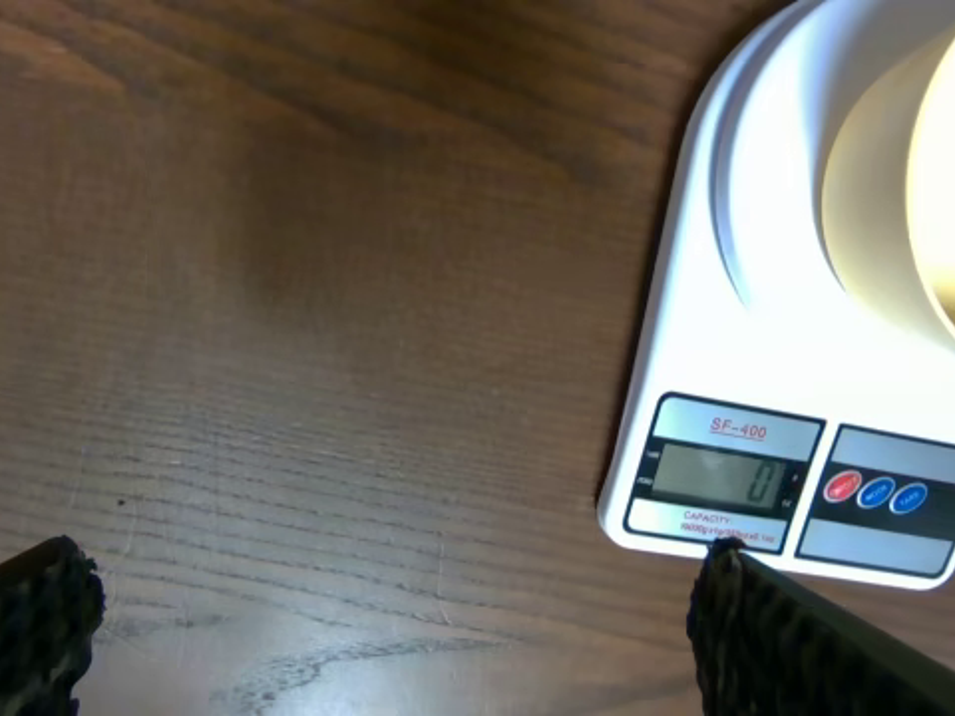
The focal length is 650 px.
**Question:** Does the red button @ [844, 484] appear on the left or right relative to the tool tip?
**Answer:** right

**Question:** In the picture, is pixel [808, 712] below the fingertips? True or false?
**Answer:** true

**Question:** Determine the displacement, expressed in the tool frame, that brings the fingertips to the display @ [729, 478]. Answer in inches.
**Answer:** right by 4.8 in; down by 2.9 in; forward by 4.9 in

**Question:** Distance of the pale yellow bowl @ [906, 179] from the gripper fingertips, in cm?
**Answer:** 17.0 cm

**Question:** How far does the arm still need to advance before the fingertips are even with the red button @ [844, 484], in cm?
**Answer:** 12.9 cm

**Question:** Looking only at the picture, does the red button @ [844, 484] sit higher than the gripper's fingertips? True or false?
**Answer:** true

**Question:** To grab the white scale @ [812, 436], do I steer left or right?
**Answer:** right

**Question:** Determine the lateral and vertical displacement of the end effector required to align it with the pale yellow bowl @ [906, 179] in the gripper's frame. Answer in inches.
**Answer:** right by 5.2 in; up by 1.6 in

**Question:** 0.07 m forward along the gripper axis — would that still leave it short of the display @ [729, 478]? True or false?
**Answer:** true

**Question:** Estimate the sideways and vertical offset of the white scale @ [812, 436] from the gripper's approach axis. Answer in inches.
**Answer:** right by 6.0 in; down by 2.3 in

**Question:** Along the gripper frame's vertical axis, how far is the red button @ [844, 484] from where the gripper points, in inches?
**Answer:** down by 3.1 in

